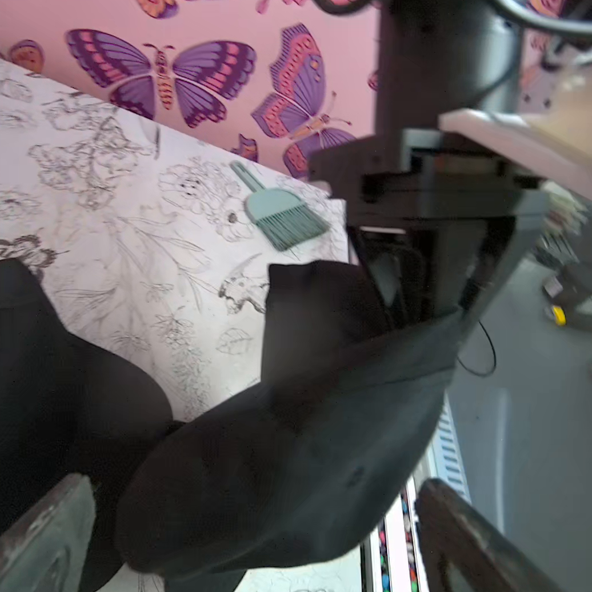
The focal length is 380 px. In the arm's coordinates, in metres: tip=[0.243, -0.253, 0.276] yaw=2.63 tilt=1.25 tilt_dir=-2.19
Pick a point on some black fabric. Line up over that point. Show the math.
Black fabric: at (276, 480)
Going straight down, the gripper lands at: (205, 553)
Offset right in the image ≈ 0.016 m
Offset up in the image ≈ 0.016 m
Image right, in the arm's axes = (cos(yaw), sin(yaw)) = (cos(2.63), sin(2.63)) = (-0.872, 0.490)
Image up, in the arm's axes = (-sin(yaw), cos(yaw)) = (-0.490, -0.872)
Move = offset right × image right + offset up × image up = 0.016 × (-0.872, 0.490) + 0.016 × (-0.490, -0.872) = (-0.022, -0.006) m
Target = tip + move = (0.243, -0.253) + (-0.022, -0.006) = (0.221, -0.259) m
Length of the move = √((-0.022)² + (-0.006)²) = 0.023 m
Lined up before moving (within 0.02 m)? 0.023 ≥ 0.02, so no
